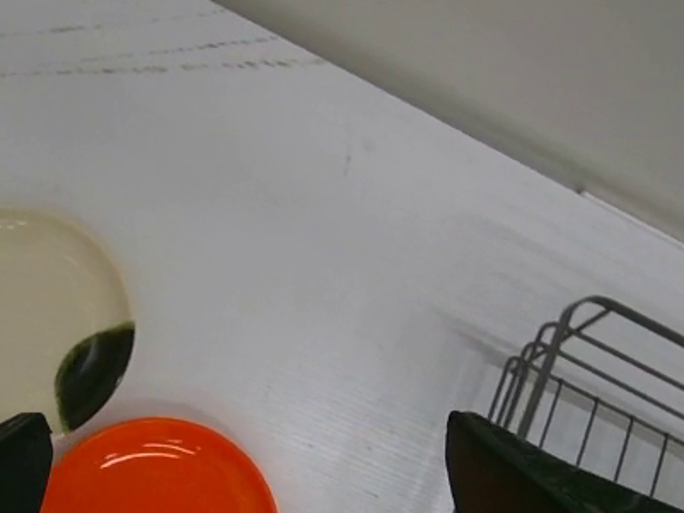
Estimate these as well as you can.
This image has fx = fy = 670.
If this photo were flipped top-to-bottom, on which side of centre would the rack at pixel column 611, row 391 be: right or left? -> right
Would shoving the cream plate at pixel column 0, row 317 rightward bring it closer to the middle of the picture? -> yes
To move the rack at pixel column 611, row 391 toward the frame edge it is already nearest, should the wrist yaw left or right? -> left
